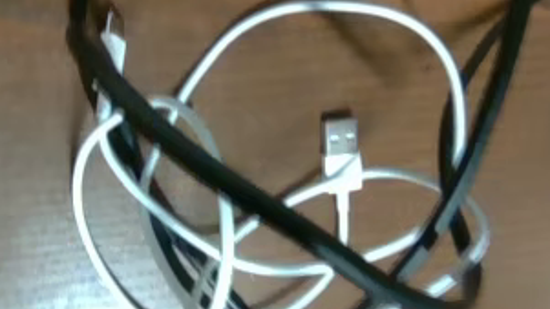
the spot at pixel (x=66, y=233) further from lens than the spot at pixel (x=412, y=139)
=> no
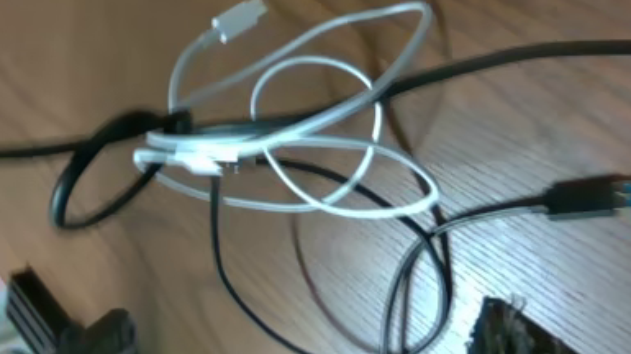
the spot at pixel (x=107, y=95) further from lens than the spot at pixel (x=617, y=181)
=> yes
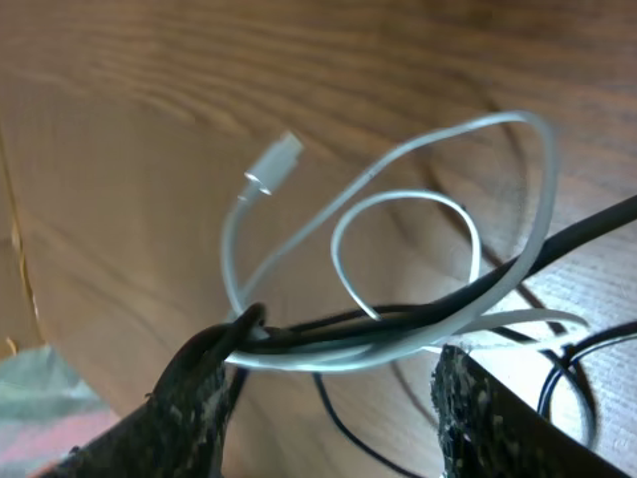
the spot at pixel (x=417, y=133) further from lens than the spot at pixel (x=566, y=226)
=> yes
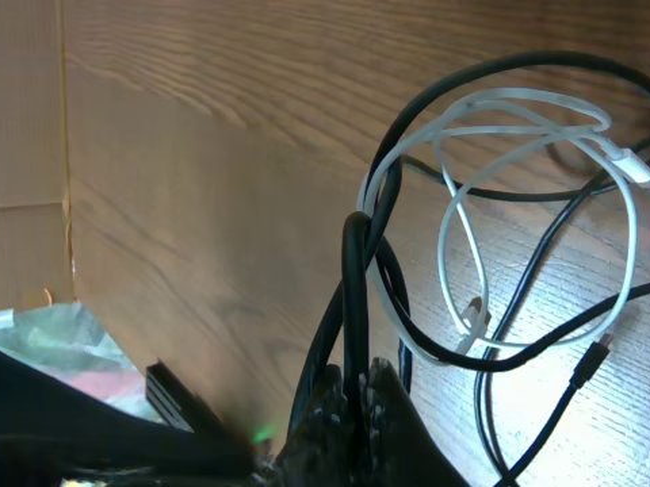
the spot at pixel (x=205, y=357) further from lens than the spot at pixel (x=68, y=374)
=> no
